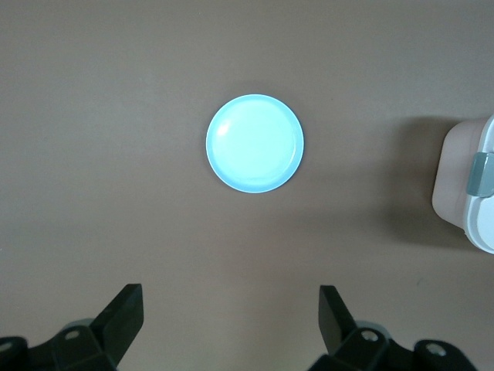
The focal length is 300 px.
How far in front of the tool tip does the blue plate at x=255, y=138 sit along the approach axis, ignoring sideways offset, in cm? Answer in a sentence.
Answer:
I'd say 42.8 centimetres.
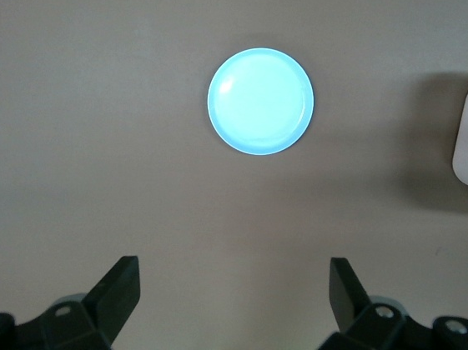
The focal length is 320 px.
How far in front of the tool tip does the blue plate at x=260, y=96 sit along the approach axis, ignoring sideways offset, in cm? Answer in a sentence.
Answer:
I'd say 42.6 centimetres.
